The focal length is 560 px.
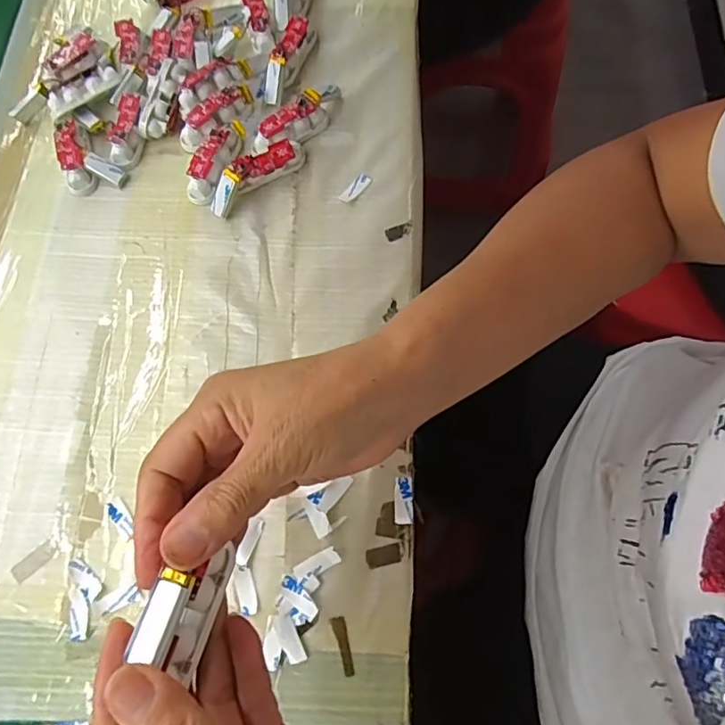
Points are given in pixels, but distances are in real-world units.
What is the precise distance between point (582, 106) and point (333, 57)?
47.85 inches

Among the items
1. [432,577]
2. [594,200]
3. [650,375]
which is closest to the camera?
[594,200]

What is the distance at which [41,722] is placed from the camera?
301mm

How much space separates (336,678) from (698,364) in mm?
318

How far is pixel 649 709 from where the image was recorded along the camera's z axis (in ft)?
1.103

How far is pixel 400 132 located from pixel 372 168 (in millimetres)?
36

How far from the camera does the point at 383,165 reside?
40.5 cm

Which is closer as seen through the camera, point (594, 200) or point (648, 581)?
point (594, 200)

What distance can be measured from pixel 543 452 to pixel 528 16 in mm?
615

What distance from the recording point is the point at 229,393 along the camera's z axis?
239 mm

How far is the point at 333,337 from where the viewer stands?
0.362m

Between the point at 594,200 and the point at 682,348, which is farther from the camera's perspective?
the point at 682,348

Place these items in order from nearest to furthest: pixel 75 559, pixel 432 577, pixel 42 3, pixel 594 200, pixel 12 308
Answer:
pixel 594 200 < pixel 75 559 < pixel 12 308 < pixel 42 3 < pixel 432 577

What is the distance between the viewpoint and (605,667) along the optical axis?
1.160 feet

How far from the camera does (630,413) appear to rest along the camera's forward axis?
0.399 m

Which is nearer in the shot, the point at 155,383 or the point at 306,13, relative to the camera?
the point at 155,383

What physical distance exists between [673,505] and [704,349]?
0.168 metres

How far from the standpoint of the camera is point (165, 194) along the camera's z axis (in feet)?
1.319

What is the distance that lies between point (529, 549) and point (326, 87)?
0.390 metres

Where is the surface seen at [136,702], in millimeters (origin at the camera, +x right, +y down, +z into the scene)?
(-75, 112, 185)

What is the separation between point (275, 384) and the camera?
235 millimetres

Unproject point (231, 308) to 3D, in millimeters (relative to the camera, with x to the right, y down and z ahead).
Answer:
(-89, -37, 372)

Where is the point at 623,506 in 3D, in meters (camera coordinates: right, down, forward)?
(0.163, 0.090, 0.359)
